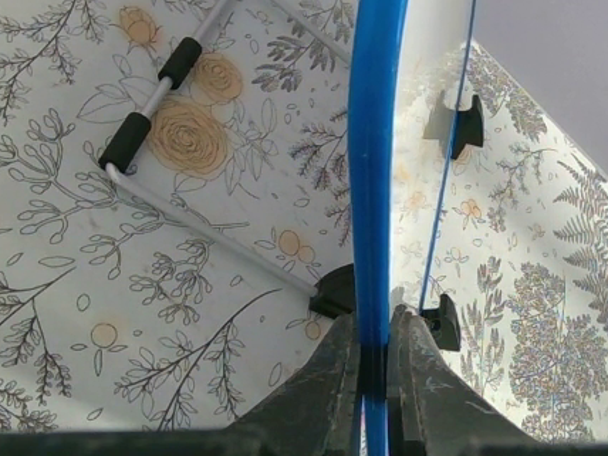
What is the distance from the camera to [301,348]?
0.270 meters

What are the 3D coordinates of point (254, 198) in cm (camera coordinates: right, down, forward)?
(-2.1, -1.4, 28.8)

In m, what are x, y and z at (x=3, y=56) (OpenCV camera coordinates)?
(-0.112, -0.065, 0.251)

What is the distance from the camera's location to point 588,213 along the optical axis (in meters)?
0.458

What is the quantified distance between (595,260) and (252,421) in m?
0.420

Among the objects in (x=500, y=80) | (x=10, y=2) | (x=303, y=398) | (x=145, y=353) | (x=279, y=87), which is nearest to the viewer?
(x=303, y=398)

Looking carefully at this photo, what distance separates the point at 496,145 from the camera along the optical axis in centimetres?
42.1

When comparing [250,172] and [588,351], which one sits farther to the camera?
[588,351]

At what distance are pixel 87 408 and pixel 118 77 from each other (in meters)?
0.138

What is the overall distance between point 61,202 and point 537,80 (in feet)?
1.355

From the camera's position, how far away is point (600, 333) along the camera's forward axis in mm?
405

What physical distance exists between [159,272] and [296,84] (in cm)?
13.4

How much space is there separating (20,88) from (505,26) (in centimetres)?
37.4

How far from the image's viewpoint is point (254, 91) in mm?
313

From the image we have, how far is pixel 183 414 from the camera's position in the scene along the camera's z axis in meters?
0.232

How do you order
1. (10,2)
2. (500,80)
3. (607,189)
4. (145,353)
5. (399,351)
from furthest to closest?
(607,189), (500,80), (10,2), (145,353), (399,351)

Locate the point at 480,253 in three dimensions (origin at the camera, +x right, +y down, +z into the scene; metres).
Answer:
(0.109, 0.016, 0.366)

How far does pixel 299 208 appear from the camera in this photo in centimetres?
29.9

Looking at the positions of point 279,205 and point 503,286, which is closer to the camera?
point 279,205

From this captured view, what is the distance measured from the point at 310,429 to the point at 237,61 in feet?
0.859

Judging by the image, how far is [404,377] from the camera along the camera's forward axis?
0.099m

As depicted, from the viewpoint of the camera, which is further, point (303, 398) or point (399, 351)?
point (399, 351)

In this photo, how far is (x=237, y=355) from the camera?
0.253 meters
